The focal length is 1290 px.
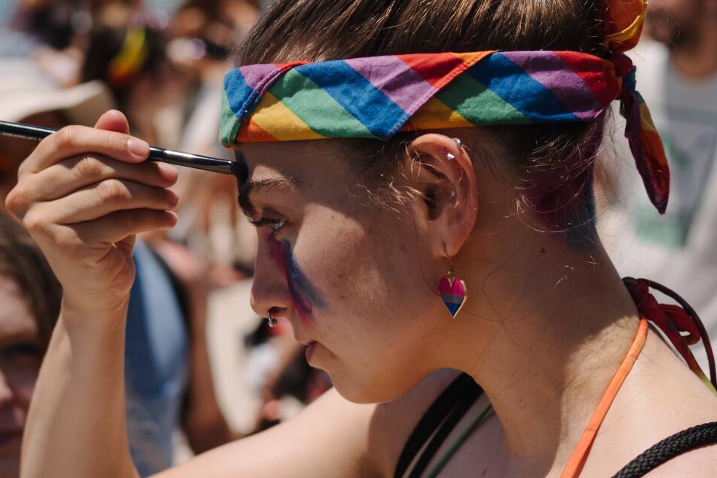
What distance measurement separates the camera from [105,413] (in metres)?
1.64

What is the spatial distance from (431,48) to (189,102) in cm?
845

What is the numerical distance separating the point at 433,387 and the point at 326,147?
0.45 metres

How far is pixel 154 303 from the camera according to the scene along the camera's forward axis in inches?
123

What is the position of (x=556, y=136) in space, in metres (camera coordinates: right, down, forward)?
(0.21, -0.11, 1.39)

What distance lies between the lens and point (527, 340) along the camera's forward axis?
143 centimetres

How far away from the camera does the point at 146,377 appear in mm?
3050

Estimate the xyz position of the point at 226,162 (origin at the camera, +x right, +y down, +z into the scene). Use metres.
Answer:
(-0.15, -0.09, 1.48)

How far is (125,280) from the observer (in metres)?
1.60

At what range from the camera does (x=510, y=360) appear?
145cm

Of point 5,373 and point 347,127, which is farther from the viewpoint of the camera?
point 5,373

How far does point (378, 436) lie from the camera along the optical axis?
68.5 inches

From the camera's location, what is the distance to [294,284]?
1.42 metres

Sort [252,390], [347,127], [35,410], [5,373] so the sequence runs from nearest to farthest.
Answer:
1. [347,127]
2. [35,410]
3. [5,373]
4. [252,390]

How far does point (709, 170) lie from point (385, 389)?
9.42 ft

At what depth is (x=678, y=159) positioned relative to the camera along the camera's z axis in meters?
4.16

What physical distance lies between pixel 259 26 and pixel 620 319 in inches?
20.9

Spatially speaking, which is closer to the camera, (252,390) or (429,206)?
(429,206)

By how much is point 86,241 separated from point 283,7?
1.17 ft

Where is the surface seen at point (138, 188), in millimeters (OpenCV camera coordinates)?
(-255, -59, 1519)

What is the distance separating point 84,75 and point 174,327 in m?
1.36

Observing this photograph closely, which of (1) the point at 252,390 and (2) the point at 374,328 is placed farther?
(1) the point at 252,390

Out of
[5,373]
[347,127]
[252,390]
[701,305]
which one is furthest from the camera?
[252,390]
